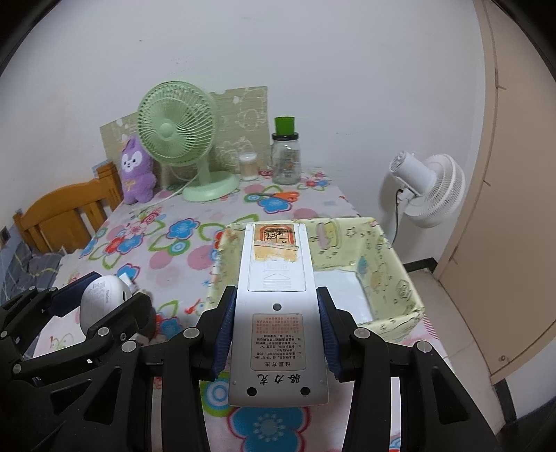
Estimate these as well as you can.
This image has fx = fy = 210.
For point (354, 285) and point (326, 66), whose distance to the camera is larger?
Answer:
point (326, 66)
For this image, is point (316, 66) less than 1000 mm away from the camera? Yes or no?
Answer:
yes
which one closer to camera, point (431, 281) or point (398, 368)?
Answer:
point (398, 368)
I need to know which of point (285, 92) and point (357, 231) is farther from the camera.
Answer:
point (285, 92)
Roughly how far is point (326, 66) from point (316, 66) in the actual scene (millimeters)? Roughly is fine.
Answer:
35 mm
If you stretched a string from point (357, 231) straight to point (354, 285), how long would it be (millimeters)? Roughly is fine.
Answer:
80 mm
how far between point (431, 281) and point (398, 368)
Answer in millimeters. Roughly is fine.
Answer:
1466 mm
